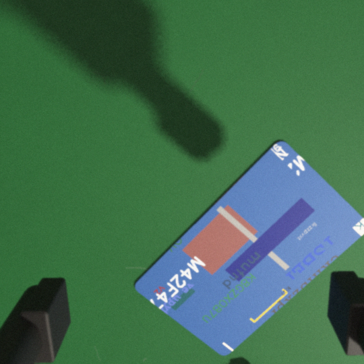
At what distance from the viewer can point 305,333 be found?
192mm

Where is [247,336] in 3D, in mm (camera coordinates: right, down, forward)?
(29, 68, 191)

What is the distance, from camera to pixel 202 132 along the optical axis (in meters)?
0.164

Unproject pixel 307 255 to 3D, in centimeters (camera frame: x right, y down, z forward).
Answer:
(5.2, 3.0, 17.9)

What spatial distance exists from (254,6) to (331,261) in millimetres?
105

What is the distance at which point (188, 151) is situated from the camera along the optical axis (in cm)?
16.6

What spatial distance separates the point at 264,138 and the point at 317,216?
39 mm

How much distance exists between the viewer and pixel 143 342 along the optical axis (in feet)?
0.632

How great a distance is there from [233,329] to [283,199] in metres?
0.062

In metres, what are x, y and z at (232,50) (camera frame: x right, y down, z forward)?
(0.018, -0.046, 0.155)

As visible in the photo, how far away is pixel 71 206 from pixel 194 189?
48mm

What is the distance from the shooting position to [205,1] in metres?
0.150

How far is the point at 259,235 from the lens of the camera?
0.176 meters

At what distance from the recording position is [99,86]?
0.158 meters

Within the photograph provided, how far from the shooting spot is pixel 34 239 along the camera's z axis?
177 millimetres

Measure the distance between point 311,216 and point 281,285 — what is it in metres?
0.033

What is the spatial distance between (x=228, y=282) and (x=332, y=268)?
1.74 inches

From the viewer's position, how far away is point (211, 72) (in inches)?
6.18
